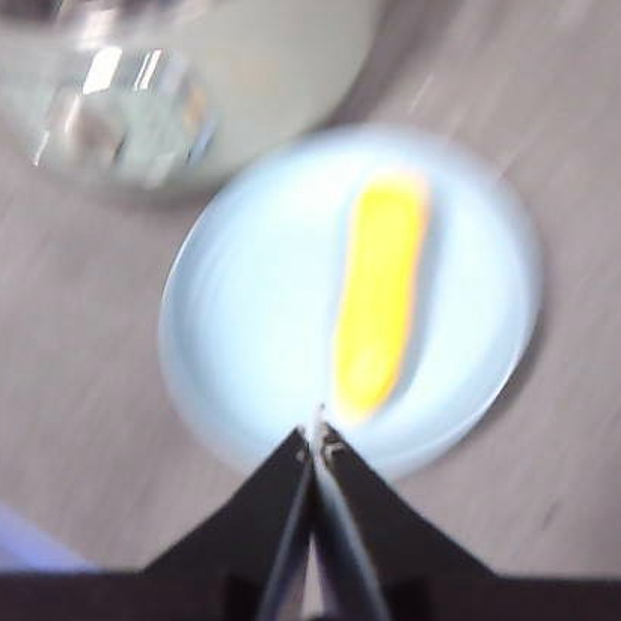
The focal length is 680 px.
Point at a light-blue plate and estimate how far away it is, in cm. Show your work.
Pixel: (250, 299)
Endpoints: (166, 289), (536, 311)
Span in pixels = sqrt((536 - 166)**2 + (311 - 289)**2) = 371 px
Real span ~ 20.3 cm
Depth = focal length * real span / span in pixels = 680 * 20.3 / 371 = 37.2 cm
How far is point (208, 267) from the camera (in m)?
0.40
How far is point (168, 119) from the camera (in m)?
0.36
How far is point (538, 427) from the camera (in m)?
0.34
